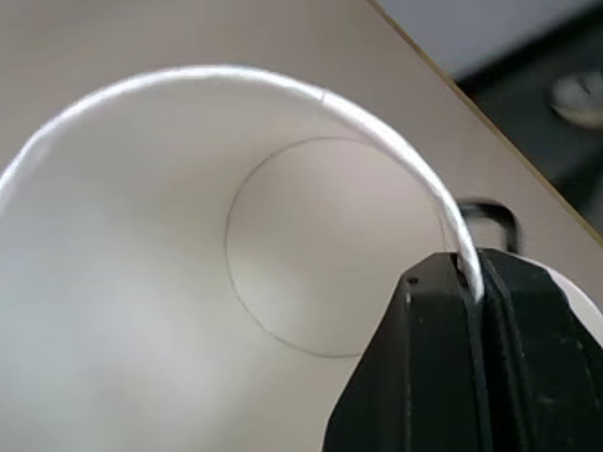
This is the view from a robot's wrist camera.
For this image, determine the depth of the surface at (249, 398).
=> Roughly 0.148 m.
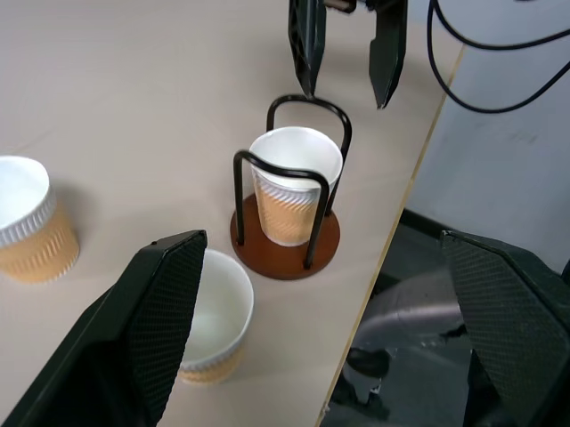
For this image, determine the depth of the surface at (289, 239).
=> Roughly 0.305 m.
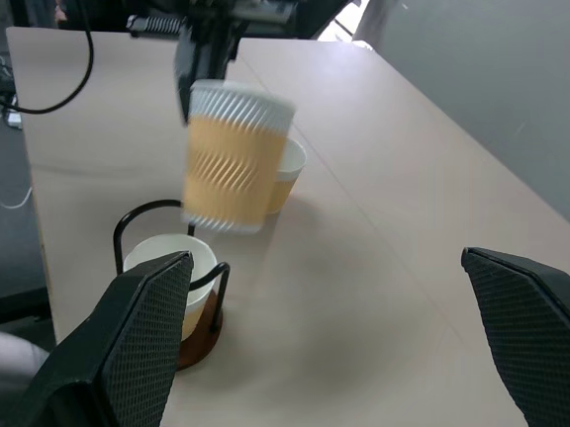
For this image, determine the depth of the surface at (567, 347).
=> Roughly 0.066 m.
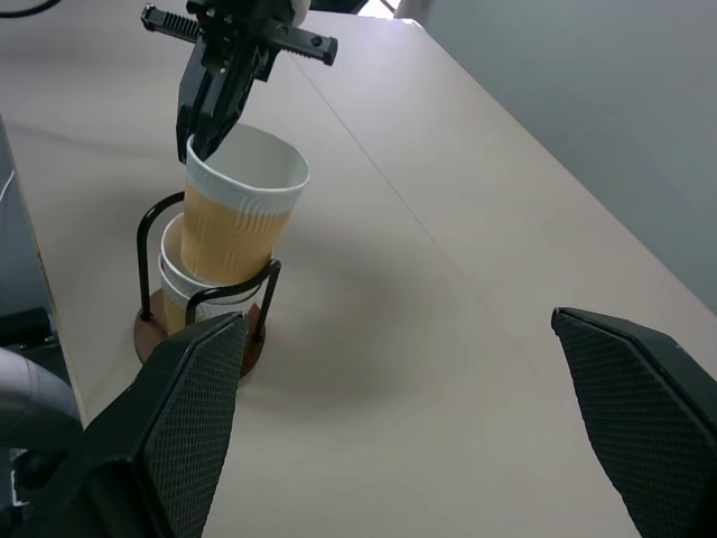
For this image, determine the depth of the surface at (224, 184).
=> Roughly 0.223 m.
